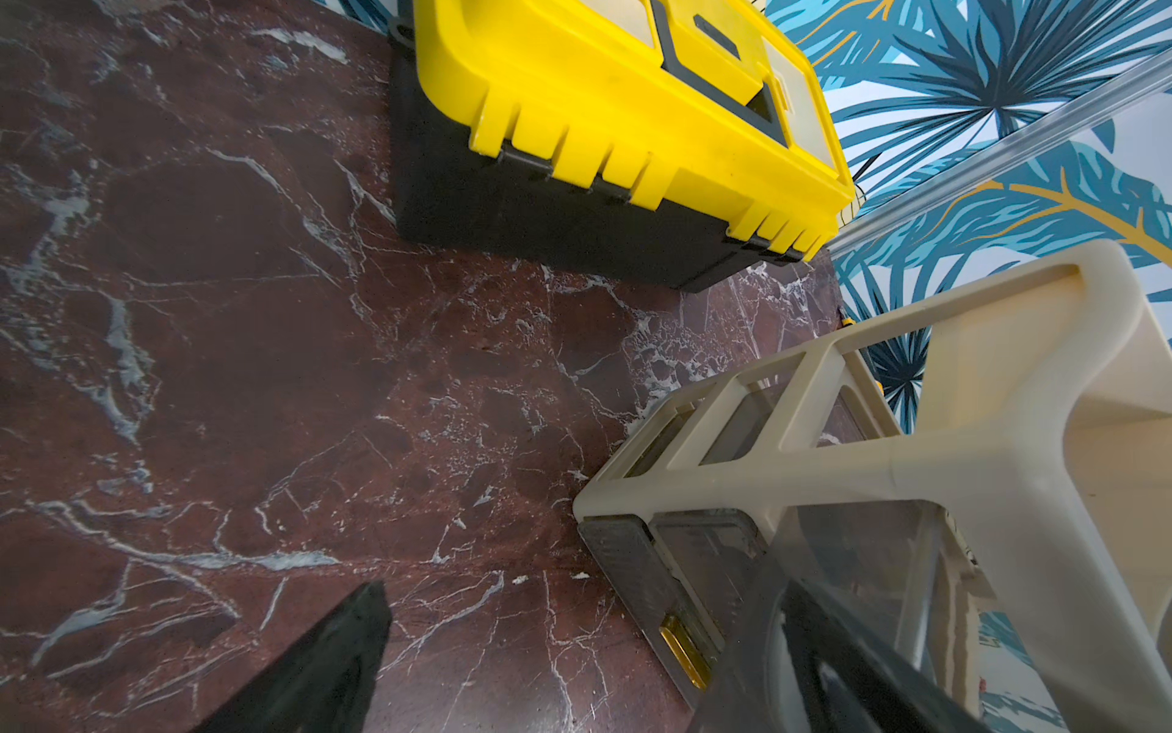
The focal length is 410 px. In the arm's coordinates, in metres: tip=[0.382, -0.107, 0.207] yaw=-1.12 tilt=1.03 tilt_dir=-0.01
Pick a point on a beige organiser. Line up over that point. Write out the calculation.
Beige organiser: pixel (1039, 446)
Spot straight below the gripper: (389, 571)
Error right in the picture ≈ 0.114 m
Error up in the picture ≈ 0.035 m
Picture right, in the arm's axes = (cos(yaw), sin(yaw)) = (cos(-1.12), sin(-1.12)) = (0.436, -0.900)
Picture up, in the arm's axes = (-sin(yaw), cos(yaw)) = (0.900, 0.436)
Move = error right × picture right + error up × picture up = 0.114 × (0.436, -0.900) + 0.035 × (0.900, 0.436) = (0.081, -0.087) m
Goal = tip + move = (0.382, -0.107) + (0.081, -0.087) = (0.463, -0.194) m
Length of the move = √(0.081² + (-0.087)²) = 0.119 m
Lined up to begin with (within 0.02 m)? 0.119 ≥ 0.02, so no
